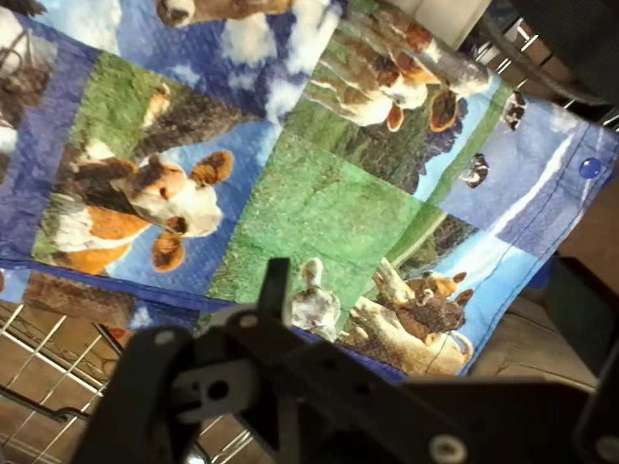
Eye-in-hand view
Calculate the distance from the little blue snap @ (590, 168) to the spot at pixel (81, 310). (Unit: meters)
Roughly 0.30 meters

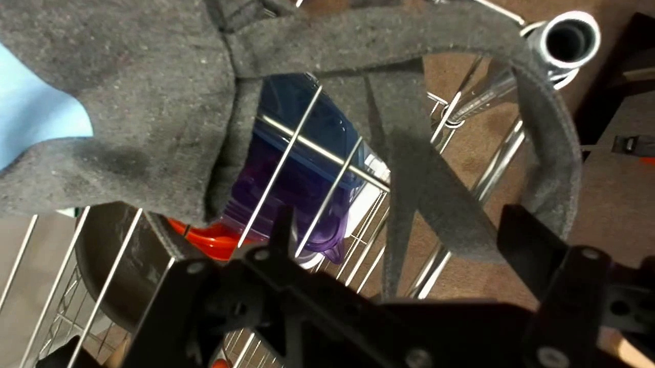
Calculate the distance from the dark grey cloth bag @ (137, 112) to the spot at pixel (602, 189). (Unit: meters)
Roughly 1.21 meters

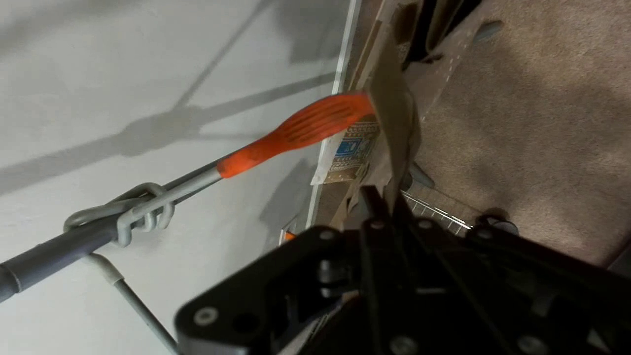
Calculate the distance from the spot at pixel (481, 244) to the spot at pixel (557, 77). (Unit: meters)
Roughly 1.20 meters

